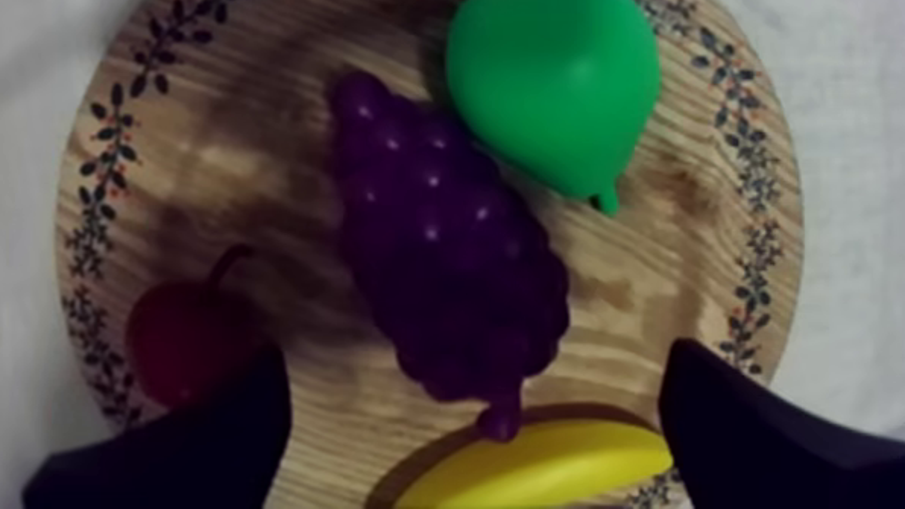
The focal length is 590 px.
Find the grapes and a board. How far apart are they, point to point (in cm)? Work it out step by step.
Grapes: at (448, 249), depth ≈ 17.8 cm
Board: at (137, 166), depth ≈ 20.6 cm
Gap across the image ≈ 12.8 cm
Depth gap = 20.6 - 17.8 = 2.8 cm
Total distance = √(gap across the image² + depth gap²) = √(12.8² + 2.8²) = 13.1 cm
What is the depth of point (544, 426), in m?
0.236
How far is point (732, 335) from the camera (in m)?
0.242
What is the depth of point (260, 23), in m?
0.200
